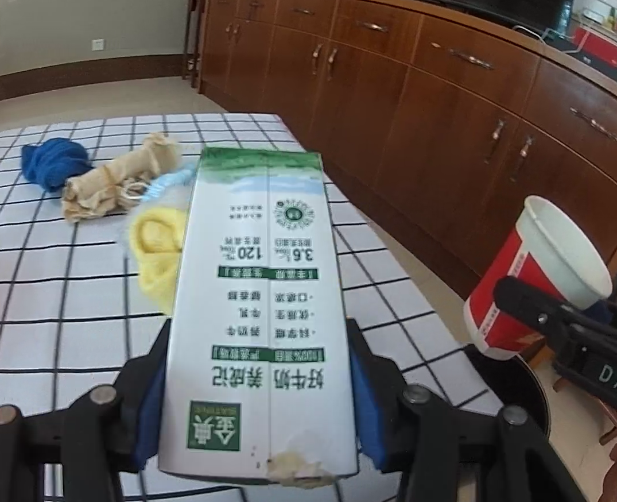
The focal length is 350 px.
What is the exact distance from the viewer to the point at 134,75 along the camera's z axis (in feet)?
7.052

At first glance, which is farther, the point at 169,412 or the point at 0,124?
the point at 0,124

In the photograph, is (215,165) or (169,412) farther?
(215,165)

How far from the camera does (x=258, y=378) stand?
9.1 centimetres

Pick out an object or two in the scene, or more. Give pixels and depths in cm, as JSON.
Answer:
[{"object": "long wooden sideboard", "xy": [441, 88], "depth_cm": 88.1}, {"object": "blue cloth", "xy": [53, 162], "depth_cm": 24.5}]

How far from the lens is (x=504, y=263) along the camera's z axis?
0.167m

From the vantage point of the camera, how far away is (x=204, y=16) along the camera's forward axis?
177.9 cm

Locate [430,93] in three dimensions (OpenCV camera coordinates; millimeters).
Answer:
(370, -451, 914)

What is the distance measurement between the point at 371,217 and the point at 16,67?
97.10 inches

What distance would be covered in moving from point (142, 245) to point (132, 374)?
0.426 feet

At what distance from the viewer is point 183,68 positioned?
7.527ft

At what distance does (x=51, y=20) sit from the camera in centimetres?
149.3

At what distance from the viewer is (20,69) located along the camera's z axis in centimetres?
155.4

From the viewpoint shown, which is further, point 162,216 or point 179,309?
point 162,216

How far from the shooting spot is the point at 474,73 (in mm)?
785

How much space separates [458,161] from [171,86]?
6.756 feet

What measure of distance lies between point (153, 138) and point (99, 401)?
0.270 m

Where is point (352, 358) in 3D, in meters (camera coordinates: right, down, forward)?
(0.013, 0.030, 0.096)
